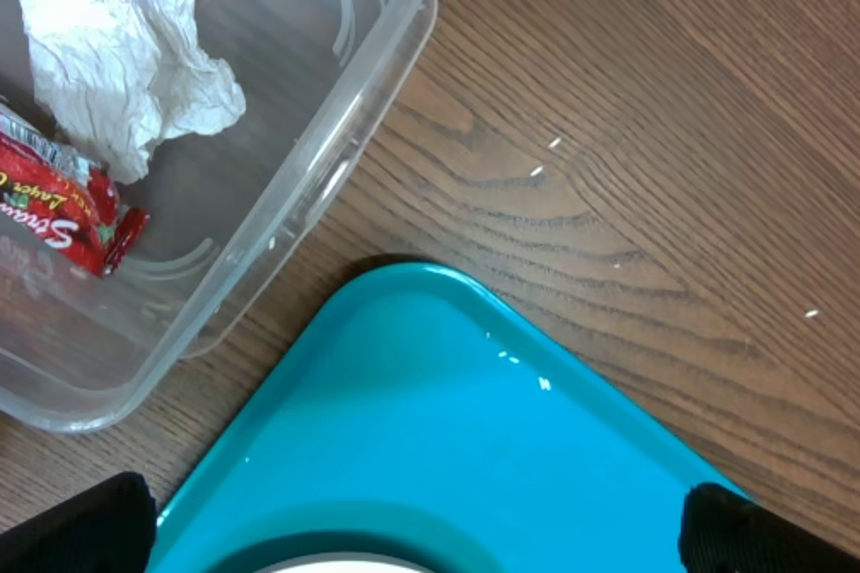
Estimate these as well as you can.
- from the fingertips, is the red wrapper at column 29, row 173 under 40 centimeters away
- Yep
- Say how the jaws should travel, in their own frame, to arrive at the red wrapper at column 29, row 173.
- 13.5 centimeters to the left, 3.1 centimeters up, 12.1 centimeters forward
